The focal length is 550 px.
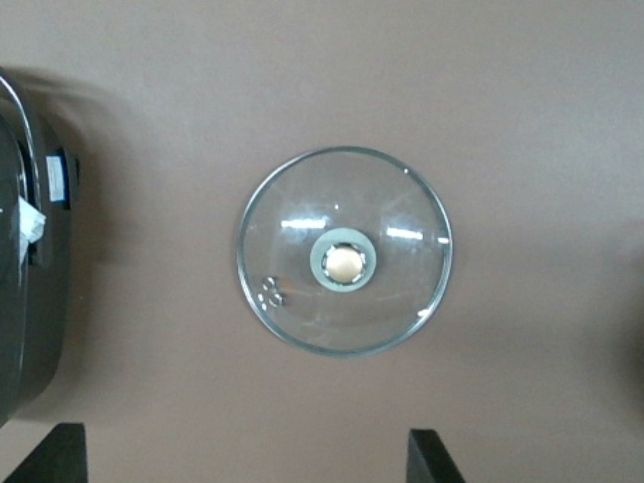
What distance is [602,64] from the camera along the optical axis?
598 mm

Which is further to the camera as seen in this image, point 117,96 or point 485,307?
point 485,307

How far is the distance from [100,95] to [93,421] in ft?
1.287

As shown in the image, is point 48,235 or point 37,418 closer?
point 48,235

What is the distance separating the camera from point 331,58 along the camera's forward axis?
1.946 feet

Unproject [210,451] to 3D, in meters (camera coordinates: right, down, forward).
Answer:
(-0.137, 0.258, 0.656)

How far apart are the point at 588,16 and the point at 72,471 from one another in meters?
0.640

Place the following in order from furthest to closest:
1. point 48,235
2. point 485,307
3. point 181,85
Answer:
point 485,307 → point 181,85 → point 48,235

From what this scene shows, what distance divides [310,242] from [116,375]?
0.286 m

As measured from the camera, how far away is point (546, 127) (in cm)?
60.7

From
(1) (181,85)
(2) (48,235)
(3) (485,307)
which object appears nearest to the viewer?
(2) (48,235)

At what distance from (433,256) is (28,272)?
16.40 inches

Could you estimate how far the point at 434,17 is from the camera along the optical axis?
58.9 centimetres

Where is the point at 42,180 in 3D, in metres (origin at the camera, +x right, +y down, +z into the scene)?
(-0.251, -0.055, 0.473)

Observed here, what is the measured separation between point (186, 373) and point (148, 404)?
64 millimetres

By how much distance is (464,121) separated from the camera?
605mm

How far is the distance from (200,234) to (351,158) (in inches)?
7.50

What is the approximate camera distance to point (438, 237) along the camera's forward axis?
0.622 meters

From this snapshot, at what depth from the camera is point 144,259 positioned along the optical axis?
62.2cm

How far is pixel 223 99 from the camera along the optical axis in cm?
59.7

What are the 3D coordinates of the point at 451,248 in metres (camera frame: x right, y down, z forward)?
(0.144, 0.008, 0.622)

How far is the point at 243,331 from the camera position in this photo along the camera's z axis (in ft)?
2.085

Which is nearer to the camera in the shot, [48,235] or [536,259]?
[48,235]
